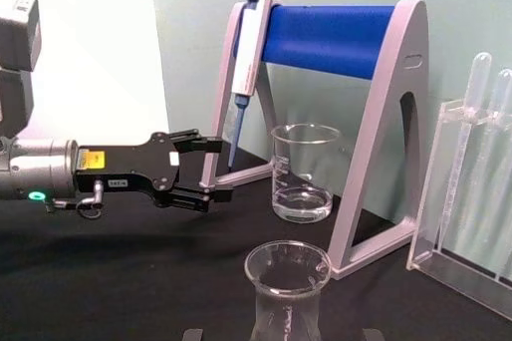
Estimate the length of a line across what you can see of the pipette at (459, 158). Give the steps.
Actual size ≈ 20.6 cm
Edge pixels: (439, 247), (484, 52)
Size in the image = √((484 − 439)² + (247 − 52)²) = 200 px
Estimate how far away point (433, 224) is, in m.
0.434
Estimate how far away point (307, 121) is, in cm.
64.6
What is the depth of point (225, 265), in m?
0.452
